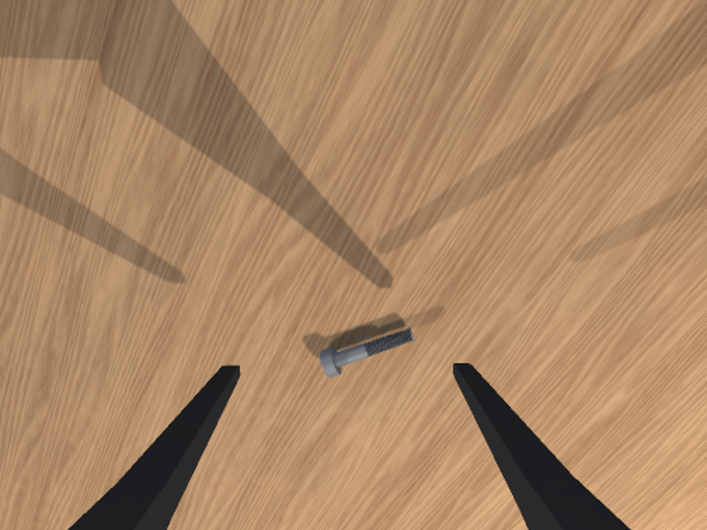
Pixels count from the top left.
(1) Q: distance between the bolt at (362, 351) and pixel (561, 440)? Tell me briefly.
Solution: Approximately 14.1 centimetres.
(2) Pixel (630, 182) closer than 30 centimetres to the lens? (yes/no)
Solution: yes
(3) Please tell me the depth of the bolt at (362, 351) as seen from the camera. Tell me briefly.
Solution: About 18.0 centimetres.
